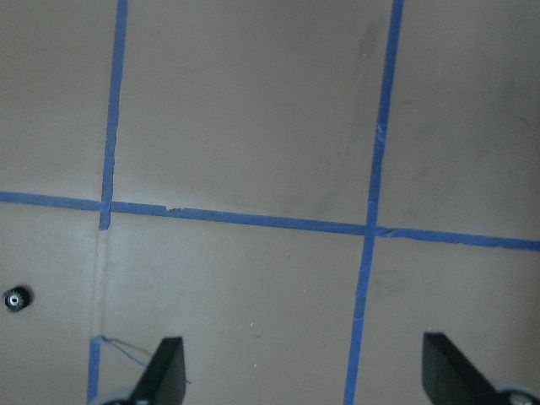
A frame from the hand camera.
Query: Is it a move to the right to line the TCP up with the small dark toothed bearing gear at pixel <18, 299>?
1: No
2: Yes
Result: 1
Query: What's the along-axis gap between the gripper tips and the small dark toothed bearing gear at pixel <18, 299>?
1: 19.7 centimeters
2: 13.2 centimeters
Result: 1
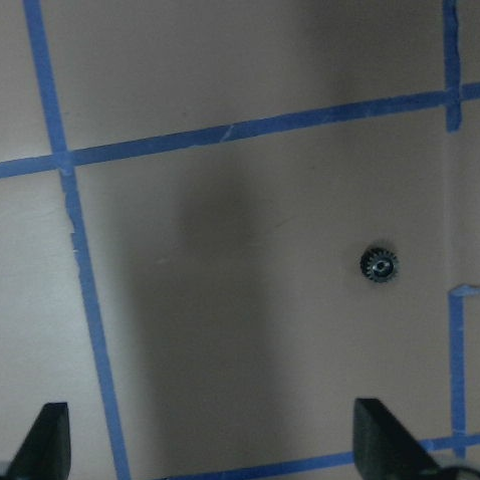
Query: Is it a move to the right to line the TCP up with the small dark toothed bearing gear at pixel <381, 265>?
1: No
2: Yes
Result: 2
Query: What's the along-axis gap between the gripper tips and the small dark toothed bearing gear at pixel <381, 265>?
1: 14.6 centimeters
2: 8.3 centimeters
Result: 1
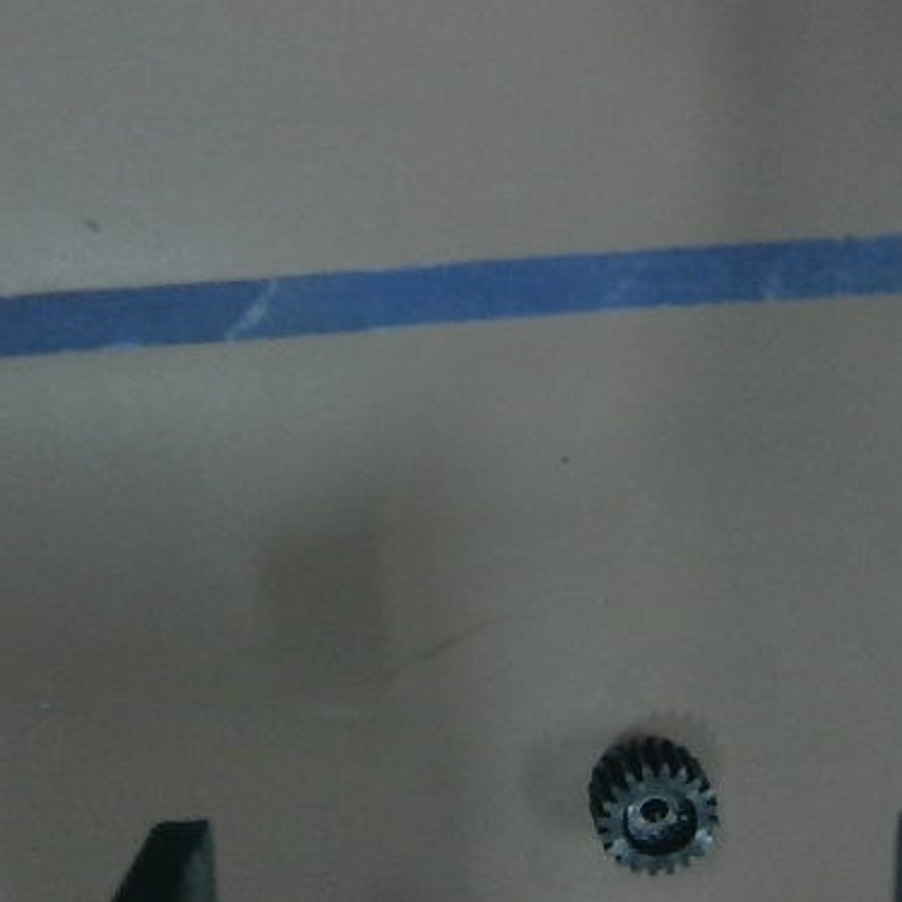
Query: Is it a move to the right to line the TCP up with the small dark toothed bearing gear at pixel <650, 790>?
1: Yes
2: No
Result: 1
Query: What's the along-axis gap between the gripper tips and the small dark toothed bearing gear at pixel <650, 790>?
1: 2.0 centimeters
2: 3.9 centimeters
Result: 2
